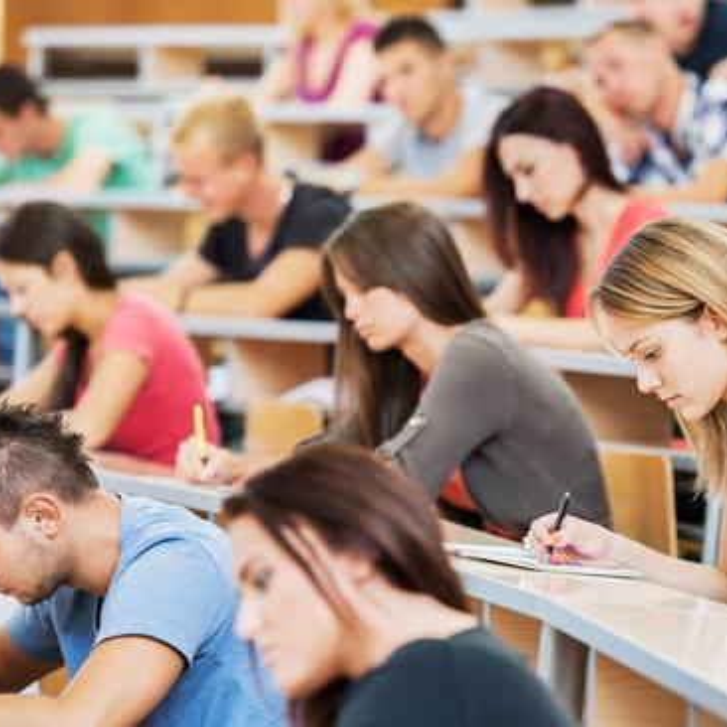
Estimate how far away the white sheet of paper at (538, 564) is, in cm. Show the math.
Endpoints: (446, 545), (642, 577)
True size ≈ 25.5 cm
Apparent size = √((642 − 446)² + (577 − 545)²) = 199 px
Focal length ≈ 3130 px
Distance = focal length × true size / apparent size = 3130 × 25.5 / 199 = 401.1 cm
